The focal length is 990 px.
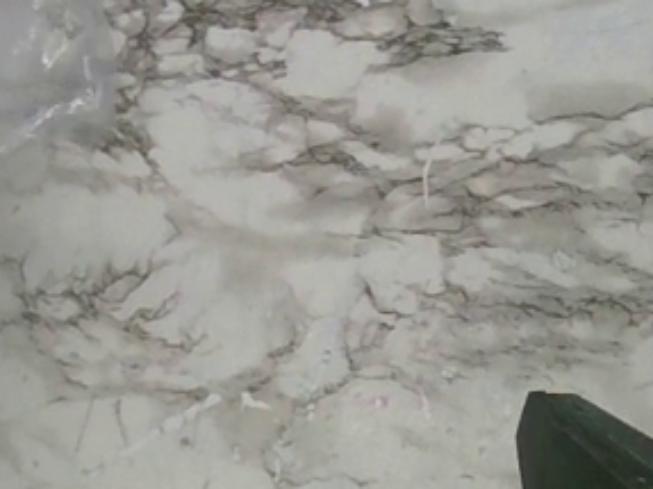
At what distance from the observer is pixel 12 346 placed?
1.799 ft

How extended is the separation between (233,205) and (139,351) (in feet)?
0.296

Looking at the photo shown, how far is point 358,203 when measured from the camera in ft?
1.592

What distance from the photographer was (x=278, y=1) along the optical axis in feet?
1.845

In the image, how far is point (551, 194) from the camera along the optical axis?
443mm

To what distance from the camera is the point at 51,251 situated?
1.854 ft

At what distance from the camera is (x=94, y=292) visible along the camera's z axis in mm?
538

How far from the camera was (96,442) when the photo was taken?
1.630ft

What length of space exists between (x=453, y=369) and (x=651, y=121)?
0.138 metres

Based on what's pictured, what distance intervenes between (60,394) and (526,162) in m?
0.270

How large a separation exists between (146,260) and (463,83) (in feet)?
0.623

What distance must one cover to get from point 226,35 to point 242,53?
19 millimetres

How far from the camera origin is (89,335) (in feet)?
1.730

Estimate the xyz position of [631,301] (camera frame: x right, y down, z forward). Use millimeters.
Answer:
(124, 24, 408)

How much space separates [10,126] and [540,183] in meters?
0.349

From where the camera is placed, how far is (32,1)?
66.5 cm

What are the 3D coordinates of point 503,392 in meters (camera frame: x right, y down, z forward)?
(0.074, 0.062, 0.415)

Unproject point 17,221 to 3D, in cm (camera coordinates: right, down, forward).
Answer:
(-18.7, -1.3, 58.7)
